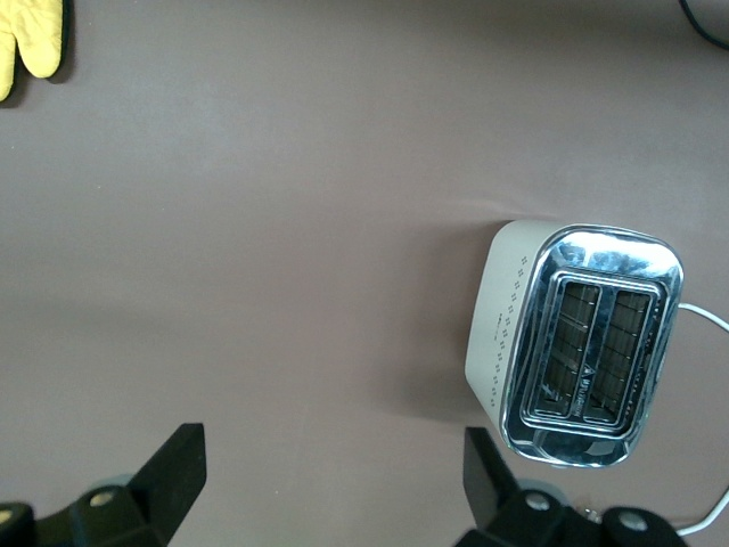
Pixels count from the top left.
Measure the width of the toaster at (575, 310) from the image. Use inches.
Something like 8.4 in.

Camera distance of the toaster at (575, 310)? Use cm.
The toaster at (575, 310) sits about 44.9 cm away.

